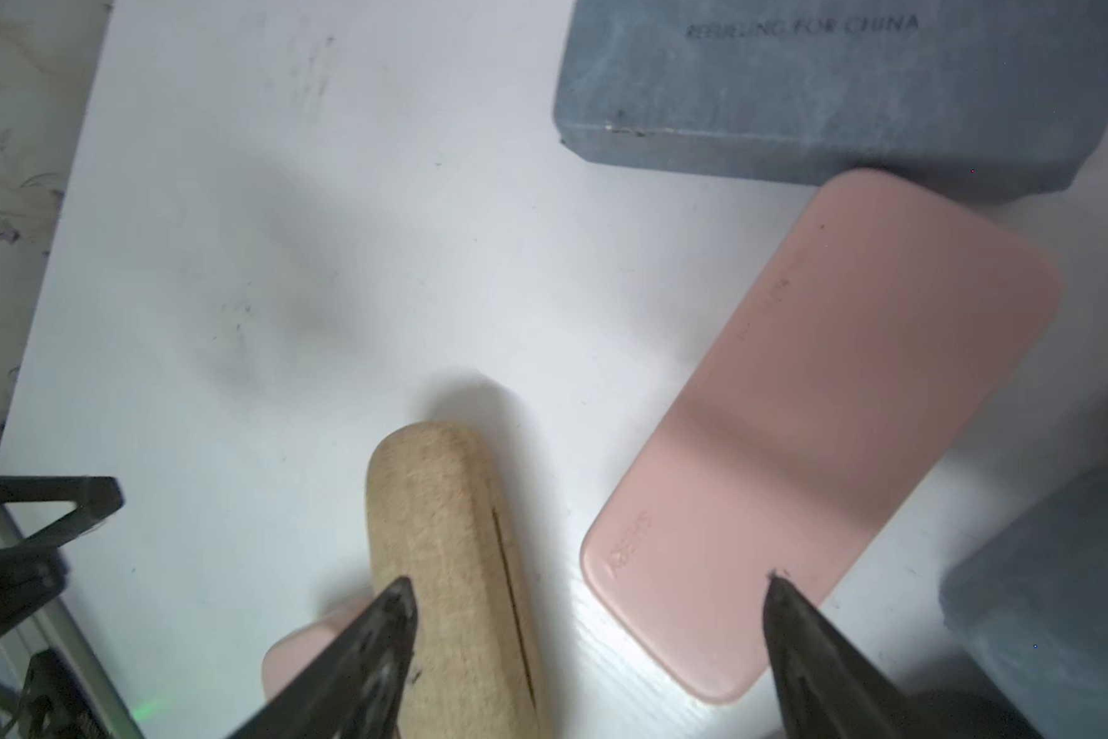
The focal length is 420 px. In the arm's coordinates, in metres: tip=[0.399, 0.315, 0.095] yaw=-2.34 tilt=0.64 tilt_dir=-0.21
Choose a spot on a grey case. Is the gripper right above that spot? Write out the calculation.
Grey case: pixel (954, 87)
Spot straight below the gripper: (638, 527)
Offset right in the image ≈ 0.090 m
Offset up in the image ≈ 0.122 m
Image right, in the arm's axes = (cos(yaw), sin(yaw)) = (cos(-2.34), sin(-2.34)) = (-0.696, -0.718)
Image up, in the arm's axes = (-sin(yaw), cos(yaw)) = (0.718, -0.696)
Move = offset right * image right + offset up * image up = 0.090 * (-0.696, -0.718) + 0.122 * (0.718, -0.696) = (0.025, -0.150) m
Goal = tip + move = (0.399, 0.315) + (0.025, -0.150) = (0.424, 0.165) m
Distance to move = sqrt(0.025^2 + (-0.150)^2) = 0.152 m
Lined up (within 0.02 m)? 0.152 >= 0.02, so no
